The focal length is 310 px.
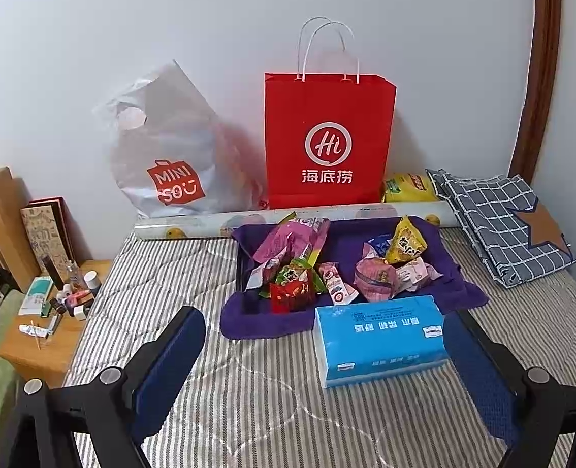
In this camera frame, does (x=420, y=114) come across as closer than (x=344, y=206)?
No

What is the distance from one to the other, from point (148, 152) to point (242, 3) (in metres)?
0.34

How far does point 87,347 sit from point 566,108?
1.08m

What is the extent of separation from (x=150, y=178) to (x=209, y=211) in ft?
0.42

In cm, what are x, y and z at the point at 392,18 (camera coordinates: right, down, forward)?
(20.6, -45.1, 51.0)

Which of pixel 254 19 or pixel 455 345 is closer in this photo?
pixel 455 345

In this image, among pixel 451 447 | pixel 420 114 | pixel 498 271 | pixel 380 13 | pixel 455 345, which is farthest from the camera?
pixel 420 114

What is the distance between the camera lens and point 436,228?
54.6 centimetres

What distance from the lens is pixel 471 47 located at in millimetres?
537

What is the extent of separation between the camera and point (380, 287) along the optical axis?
0.41 m

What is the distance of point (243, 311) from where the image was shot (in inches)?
15.40

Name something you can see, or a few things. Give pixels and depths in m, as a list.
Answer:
- red paper bag [328, 140]: 0.539 m
- white plastic bag [167, 156]: 0.489 m
- folded checked cloth [502, 222]: 0.541 m
- purple cloth [248, 323]: 0.380 m
- rolled sheet [187, 224]: 0.552 m
- blue tissue box [380, 341]: 0.317 m

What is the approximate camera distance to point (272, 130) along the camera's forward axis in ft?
1.73

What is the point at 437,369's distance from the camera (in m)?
0.34

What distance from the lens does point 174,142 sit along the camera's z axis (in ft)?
1.54

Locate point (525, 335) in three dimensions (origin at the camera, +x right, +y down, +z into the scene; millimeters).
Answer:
(356, 161, 355)

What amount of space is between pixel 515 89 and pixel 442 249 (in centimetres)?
53.2

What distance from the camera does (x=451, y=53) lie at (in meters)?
0.55
